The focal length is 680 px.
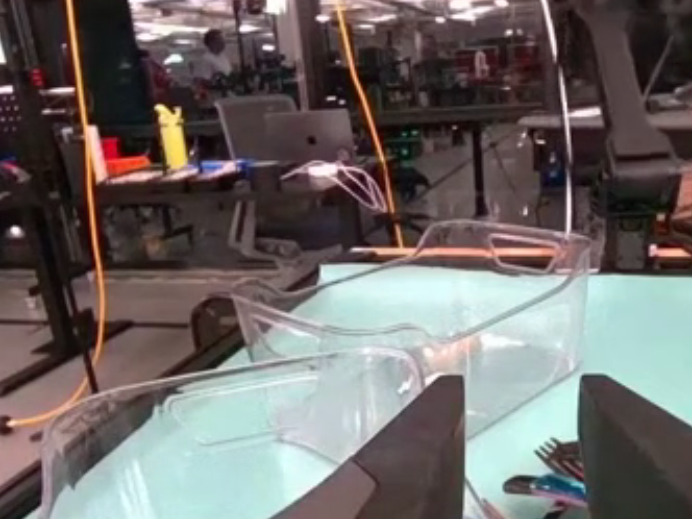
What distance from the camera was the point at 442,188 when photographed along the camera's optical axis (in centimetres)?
362.5

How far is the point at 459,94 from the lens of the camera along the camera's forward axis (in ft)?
11.526

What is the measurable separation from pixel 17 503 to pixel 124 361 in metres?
2.649

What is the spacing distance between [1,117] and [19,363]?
47.79 inches

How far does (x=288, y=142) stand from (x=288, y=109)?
1.638 feet

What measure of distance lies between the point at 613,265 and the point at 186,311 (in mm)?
3006

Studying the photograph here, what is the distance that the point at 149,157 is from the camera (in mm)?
2902

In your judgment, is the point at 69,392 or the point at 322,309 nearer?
the point at 322,309

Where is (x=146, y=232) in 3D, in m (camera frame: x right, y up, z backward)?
(-1.075, 0.145, -3.969)

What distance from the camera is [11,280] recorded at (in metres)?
4.251

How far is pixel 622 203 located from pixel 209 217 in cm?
331.8

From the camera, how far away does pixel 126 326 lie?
3413 mm

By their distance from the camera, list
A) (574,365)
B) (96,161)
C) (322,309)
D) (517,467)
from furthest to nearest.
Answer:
(96,161) > (322,309) > (574,365) > (517,467)

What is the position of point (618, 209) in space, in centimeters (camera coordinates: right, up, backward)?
(29.0, 5.4, -68.6)

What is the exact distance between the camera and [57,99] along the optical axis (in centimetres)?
236.4

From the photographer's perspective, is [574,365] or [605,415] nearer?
[605,415]

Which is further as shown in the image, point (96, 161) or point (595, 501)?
point (96, 161)

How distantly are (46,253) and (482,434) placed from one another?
277.8 centimetres

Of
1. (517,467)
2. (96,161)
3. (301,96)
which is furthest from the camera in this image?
(301,96)

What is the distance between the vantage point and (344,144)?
255.8cm

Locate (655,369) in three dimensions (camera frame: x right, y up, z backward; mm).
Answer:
(254, -91, -519)

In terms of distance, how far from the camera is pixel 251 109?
3.090 meters

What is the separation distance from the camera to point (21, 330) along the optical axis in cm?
357.1
